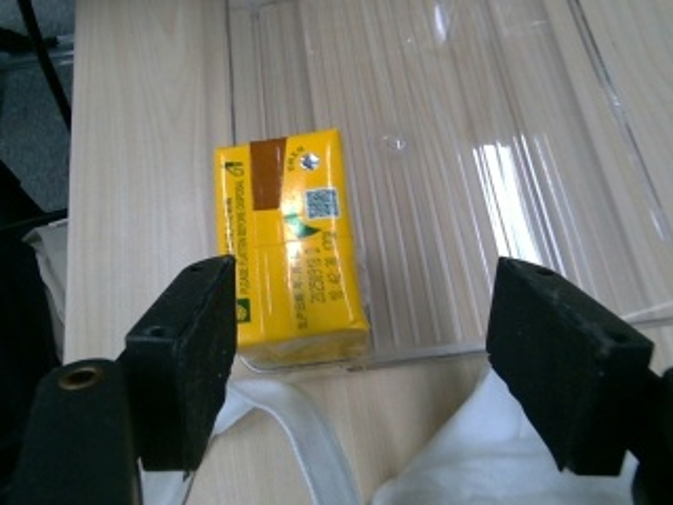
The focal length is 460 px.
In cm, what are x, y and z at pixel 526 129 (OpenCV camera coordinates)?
(11.0, -7.2, 26.9)

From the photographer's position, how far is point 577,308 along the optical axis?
7.6cm

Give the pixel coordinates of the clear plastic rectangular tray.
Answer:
[549,158]

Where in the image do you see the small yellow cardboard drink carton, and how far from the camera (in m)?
(291,247), 0.130 m

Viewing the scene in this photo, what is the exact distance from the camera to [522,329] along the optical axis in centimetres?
8.9

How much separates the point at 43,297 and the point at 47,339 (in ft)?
0.110

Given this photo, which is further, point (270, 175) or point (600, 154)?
point (600, 154)

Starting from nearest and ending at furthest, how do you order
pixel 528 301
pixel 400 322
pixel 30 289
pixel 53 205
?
pixel 528 301 → pixel 400 322 → pixel 30 289 → pixel 53 205

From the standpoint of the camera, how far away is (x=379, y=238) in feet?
0.825

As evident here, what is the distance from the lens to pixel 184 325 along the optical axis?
70 millimetres

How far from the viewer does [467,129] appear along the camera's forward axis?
10.68 inches

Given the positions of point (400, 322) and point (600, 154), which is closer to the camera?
point (400, 322)

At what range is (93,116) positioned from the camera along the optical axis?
0.288 m

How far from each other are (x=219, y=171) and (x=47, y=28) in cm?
138.3

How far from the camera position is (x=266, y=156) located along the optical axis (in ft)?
0.459

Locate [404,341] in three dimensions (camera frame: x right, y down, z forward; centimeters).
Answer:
(3.4, 4.5, 23.2)

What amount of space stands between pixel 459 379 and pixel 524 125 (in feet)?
0.499

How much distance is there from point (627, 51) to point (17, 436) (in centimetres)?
45.5

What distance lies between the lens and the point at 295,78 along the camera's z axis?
0.290 metres
